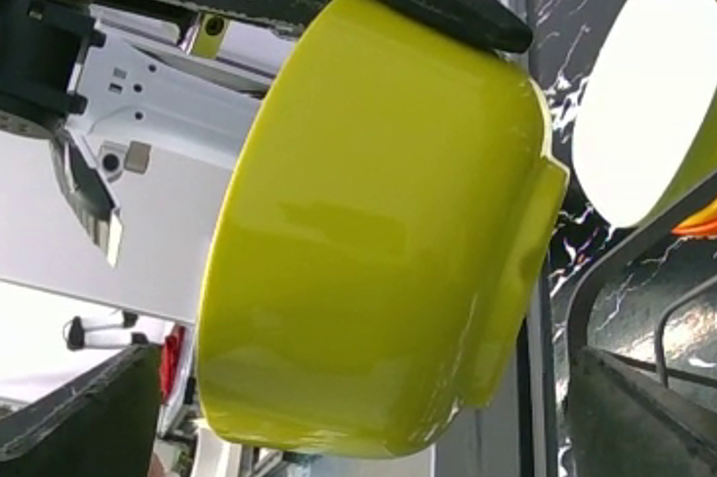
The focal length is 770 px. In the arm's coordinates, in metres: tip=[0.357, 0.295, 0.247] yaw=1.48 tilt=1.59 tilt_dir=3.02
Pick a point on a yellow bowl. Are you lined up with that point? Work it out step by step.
Yellow bowl: pixel (389, 209)
Spot straight below the gripper: (356, 355)
Error right in the image ≈ 0.028 m
Error up in the image ≈ 0.011 m
Image right, in the arm's axes = (cos(yaw), sin(yaw)) = (cos(1.48), sin(1.48)) = (0.091, 0.996)
Image up, in the arm's axes = (-sin(yaw), cos(yaw)) = (-0.996, 0.091)
Move = error right × image right + error up × image up = 0.028 × (0.091, 0.996) + 0.011 × (-0.996, 0.091) = (-0.008, 0.029) m
New position = tip + move = (0.357, 0.295) + (-0.008, 0.029) = (0.349, 0.324) m
Length of the move = √((-0.008)² + 0.029²) = 0.030 m
Lined up (within 0.02 m)? 0.030 ≥ 0.02, so no
